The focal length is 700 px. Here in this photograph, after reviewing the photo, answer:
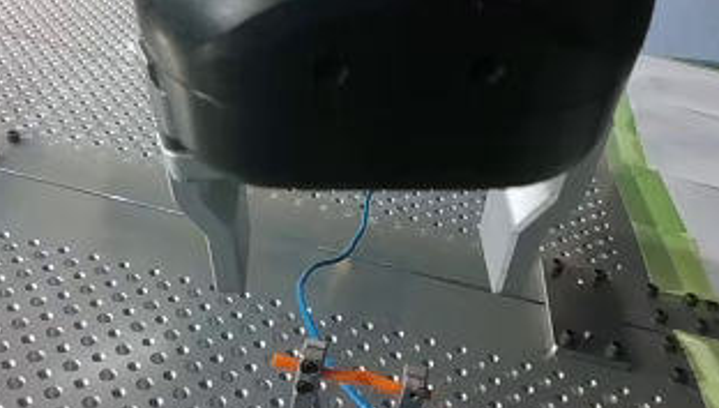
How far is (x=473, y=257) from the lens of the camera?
0.525 metres

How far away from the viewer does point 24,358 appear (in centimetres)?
35.7

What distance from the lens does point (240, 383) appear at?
373 mm

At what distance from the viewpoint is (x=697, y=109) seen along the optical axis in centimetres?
92.0

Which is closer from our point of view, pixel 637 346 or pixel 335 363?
pixel 335 363

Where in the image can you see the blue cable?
(307, 307)

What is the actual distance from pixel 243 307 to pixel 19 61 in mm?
393

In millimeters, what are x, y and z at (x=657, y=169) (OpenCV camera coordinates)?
(297, -34, 725)

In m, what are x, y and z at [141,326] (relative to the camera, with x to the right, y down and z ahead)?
(-0.126, 0.071, 0.397)

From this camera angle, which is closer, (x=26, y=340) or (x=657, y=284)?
(x=26, y=340)

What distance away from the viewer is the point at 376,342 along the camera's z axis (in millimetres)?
424

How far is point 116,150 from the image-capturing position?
0.551m

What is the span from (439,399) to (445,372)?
0.077 feet

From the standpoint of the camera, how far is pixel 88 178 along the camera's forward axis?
512 millimetres

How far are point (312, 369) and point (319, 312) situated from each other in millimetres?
267

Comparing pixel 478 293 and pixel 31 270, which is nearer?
pixel 31 270

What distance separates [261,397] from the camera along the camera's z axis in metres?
0.368

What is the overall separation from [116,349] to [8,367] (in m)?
0.055
